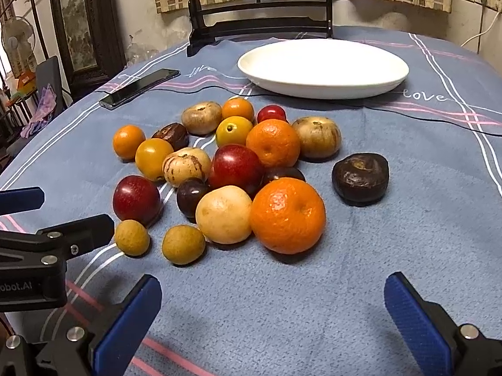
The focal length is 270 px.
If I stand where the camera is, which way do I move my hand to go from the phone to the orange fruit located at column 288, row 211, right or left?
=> right
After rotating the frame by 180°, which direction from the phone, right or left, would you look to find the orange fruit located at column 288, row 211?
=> left
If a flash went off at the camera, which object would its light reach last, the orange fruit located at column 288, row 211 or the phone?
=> the phone
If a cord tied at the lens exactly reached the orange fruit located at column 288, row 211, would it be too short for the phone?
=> yes
